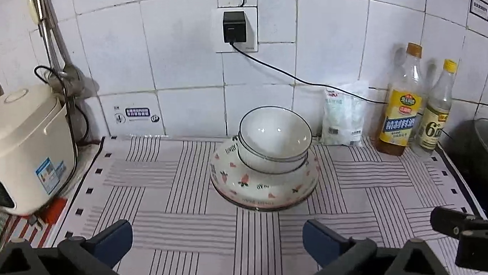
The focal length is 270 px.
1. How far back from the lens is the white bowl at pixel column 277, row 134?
Approximately 45.4 centimeters.
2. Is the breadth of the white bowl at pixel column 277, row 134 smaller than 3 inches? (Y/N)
N.
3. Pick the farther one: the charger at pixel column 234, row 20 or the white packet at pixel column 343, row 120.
The white packet.
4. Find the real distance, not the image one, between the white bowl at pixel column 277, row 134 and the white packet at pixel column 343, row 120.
Approximately 18.8 centimeters.
